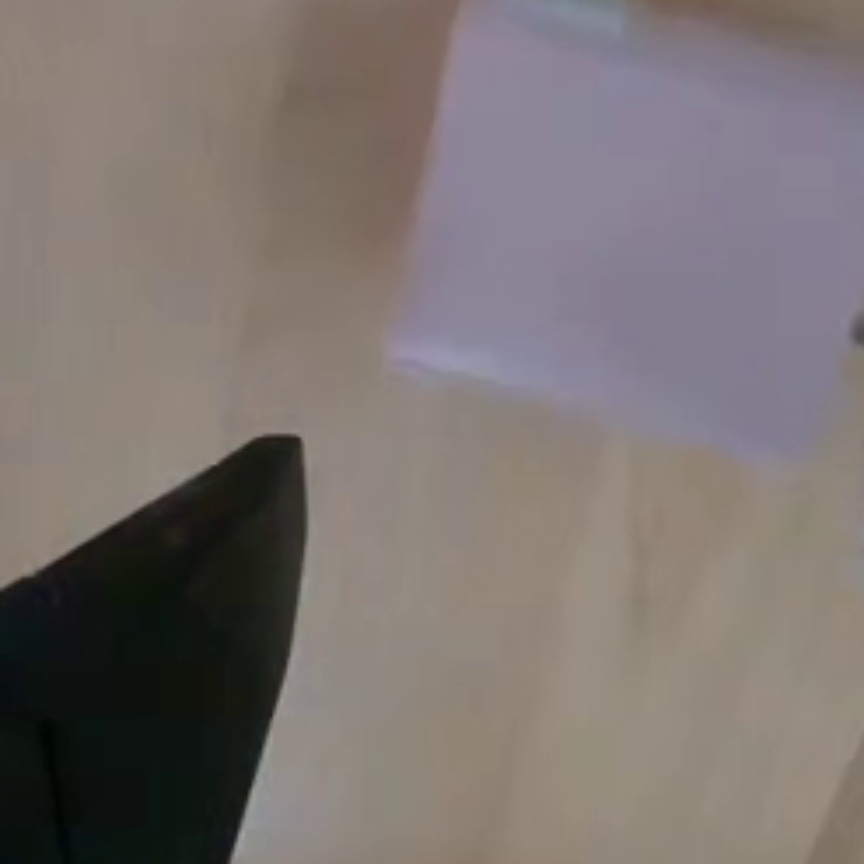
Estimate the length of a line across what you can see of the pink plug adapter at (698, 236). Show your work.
Actual span ~ 3.4 cm
Opposite edges: (646, 430), (752, 38)
Span in pixels = sqrt((752 - 646)**2 + (430 - 38)**2) = 406 px
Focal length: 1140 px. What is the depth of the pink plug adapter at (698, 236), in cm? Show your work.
Depth = focal length * actual span / span in pixels = 1140 * 3.4 / 406 = 9.5 cm
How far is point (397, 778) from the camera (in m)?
0.151
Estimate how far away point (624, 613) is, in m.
0.140
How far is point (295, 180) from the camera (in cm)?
12.5
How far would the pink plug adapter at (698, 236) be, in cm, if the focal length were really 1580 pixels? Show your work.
Depth = focal length * actual span / span in pixels = 1580 * 3.4 / 406 = 13.2 cm
